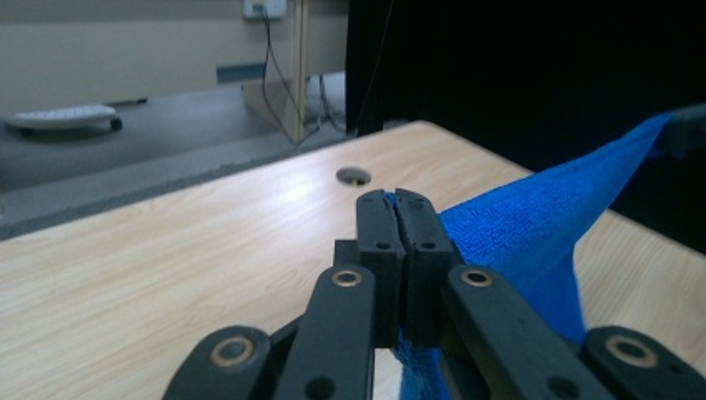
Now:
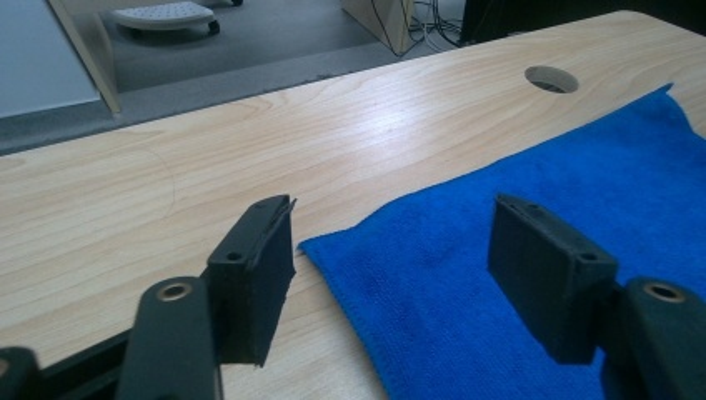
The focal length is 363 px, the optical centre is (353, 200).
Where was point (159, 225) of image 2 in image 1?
[39, 308]
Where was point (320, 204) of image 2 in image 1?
[168, 279]
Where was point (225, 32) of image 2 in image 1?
[128, 128]
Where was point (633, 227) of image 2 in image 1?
hidden
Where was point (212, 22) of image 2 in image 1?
[114, 120]
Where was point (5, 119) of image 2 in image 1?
out of view
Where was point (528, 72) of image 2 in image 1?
[340, 171]
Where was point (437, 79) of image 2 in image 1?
[272, 182]
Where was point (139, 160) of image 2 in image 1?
[25, 262]
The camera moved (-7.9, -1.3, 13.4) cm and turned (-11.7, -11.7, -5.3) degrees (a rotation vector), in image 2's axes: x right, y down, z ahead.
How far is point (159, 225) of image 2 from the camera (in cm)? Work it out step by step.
Match in image 1: (39, 308)
Lens distortion: small
With the camera's turn undone = (39, 308) rotated by (11.7, 11.7, 5.3) degrees = (153, 201)
Shift in y = 201 - 225 = -24 px
Pixels from centre = 201 - 200 = 1 px
Depth = (focal length * move down - pixels from centre * move ahead) / shift = (363 * (-1.3) - 1 * 13.4) / (-24) = (-471.9 - 13.4) / (-24) = -485.3 / (-24) = 20.2 cm
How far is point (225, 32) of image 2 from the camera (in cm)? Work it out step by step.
Match in image 1: (128, 128)
Lens distortion: small
With the camera's turn undone = (128, 128) rotated by (11.7, 11.7, 5.3) degrees = (220, 41)
Shift in y = 41 - 32 = 9 px, too small to triangulate
Depth: about 165.8 cm
